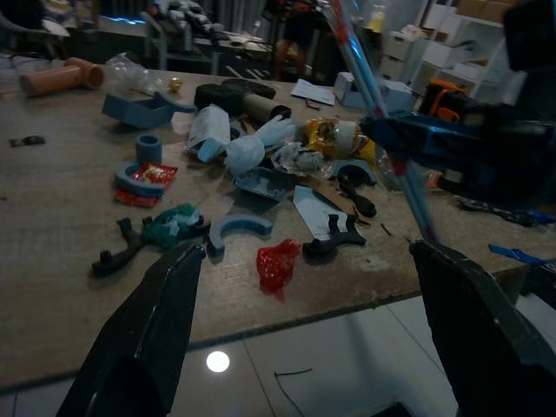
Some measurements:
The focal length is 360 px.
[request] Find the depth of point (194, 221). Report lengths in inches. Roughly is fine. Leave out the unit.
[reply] 12
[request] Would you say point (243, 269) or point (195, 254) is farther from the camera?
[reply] point (243, 269)
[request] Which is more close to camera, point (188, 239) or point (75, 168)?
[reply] point (188, 239)
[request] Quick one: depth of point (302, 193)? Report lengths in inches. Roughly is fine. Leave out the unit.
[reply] 17
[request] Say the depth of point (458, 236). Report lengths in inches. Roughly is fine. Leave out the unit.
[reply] 17
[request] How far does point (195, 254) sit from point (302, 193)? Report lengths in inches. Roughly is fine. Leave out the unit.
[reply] 13
